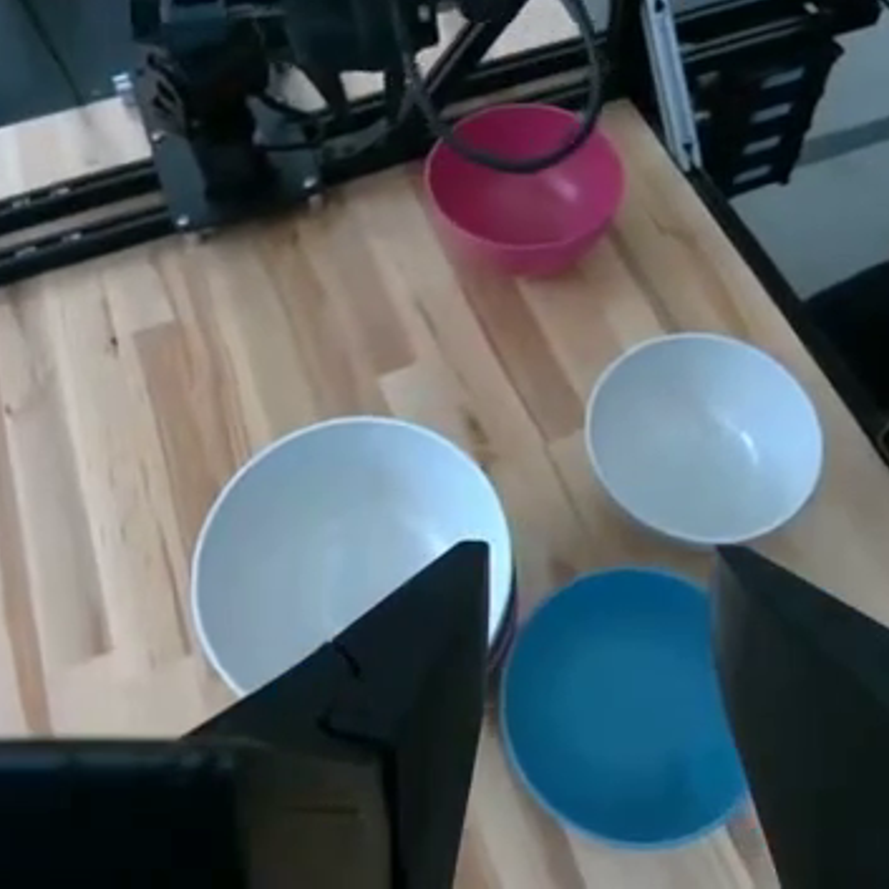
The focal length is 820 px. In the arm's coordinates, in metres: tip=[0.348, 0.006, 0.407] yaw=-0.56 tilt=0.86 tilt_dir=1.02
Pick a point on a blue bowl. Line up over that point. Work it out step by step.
Blue bowl: at (620, 746)
Where the gripper would land: (566, 823)
Error right in the image ≈ 0.033 m
Error up in the image ≈ 0.045 m
Image right, in the arm's axes = (cos(yaw), sin(yaw)) = (cos(-0.56), sin(-0.56)) = (0.847, -0.531)
Image up, in the arm's axes = (-sin(yaw), cos(yaw)) = (0.531, 0.847)
Move = error right × image right + error up × image up = 0.033 × (0.847, -0.531) + 0.045 × (0.531, 0.847) = (0.052, 0.021) m
Target = tip + move = (0.348, 0.006) + (0.052, 0.021) = (0.400, 0.027) m
Distance to move = √(0.052² + 0.021²) = 0.056 m
Already lined up (within 0.02 m)? 0.056 ≥ 0.02, so no
